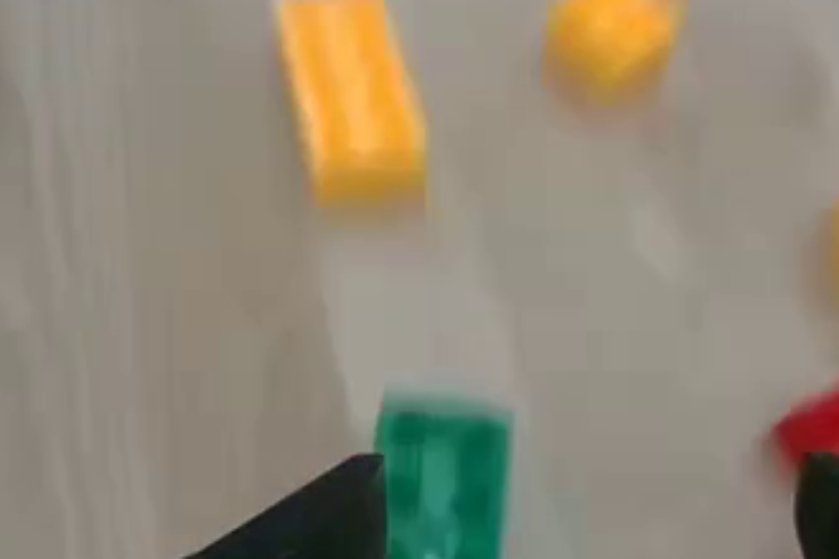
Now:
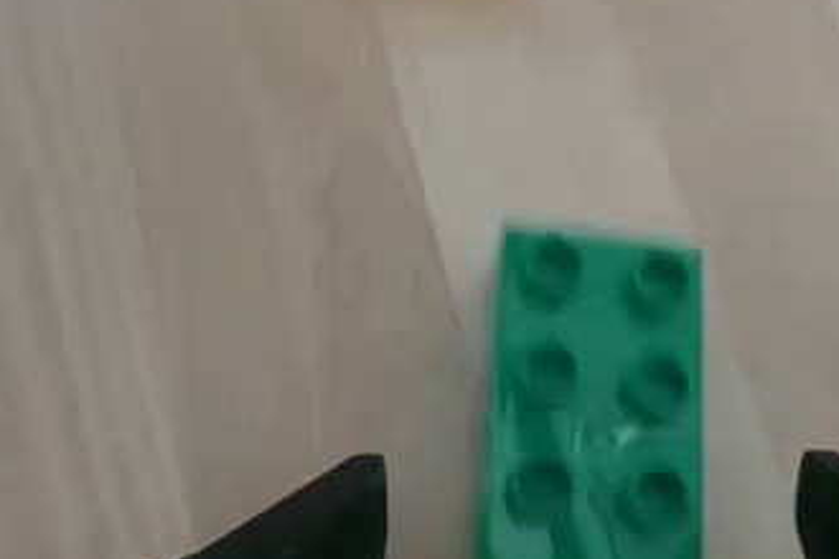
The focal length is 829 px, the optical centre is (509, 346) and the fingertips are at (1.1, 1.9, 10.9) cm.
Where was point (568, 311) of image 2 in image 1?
[417, 459]
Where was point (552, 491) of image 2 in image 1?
out of view
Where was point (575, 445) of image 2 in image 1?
[417, 545]
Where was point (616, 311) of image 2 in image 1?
[449, 461]
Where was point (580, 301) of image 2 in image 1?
[425, 454]
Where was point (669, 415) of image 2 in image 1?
[480, 527]
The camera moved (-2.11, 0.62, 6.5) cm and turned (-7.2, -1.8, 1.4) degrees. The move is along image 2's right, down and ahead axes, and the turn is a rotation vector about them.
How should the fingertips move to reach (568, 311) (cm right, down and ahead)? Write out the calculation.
Same point in image 1: (417, 459)
Lens distortion: small
With the camera's turn undone = (417, 459) rotated by (7.2, 1.8, -1.4) degrees = (446, 356)
Shift in x = 446 - 568 = -122 px
Pixels from centre = 446 - 509 = -63 px
Depth = (focal length * move right - pixels from centre * move ahead) / shift = (829 * (-2.11) - (-63) * 6.5) / (-122) = (-1749.19 - (-409.5)) / (-122) = -1339.69 / (-122) = 11.0 cm
Right of the camera = (x - centre x) * depth / focal length = (568 - 509) * 11.0 / 829 = 0.8 cm
Down from the camera = (y - centre y) * depth / focal length = (311 - 346) * 11.0 / 829 = -0.5 cm
Offset = (right, down, depth) - fingertips = (0.8, -0.5, 11.0) - (1.1, 1.9, 10.9) = (-0.3, -2.4, 0.1) cm
Would closing now pinch that exact spot? no
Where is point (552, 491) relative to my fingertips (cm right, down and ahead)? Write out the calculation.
Same point in image 1: out of view, so can't triangulate
Estimated depth ≈ 10.4 cm
Right of the camera = (x - centre x) * depth / focal length = (552 - 509) * 10.4 / 829 = 0.5 cm
Down from the camera = (y - centre y) * depth / focal length = (491 - 346) * 10.4 / 829 = 1.8 cm
Offset = (right, down, depth) - fingertips = (0.5, 1.8, 10.4) - (1.1, 1.9, 10.9) = (-0.6, -0.1, -0.5) cm
Would closing now pinch that exact spot? yes
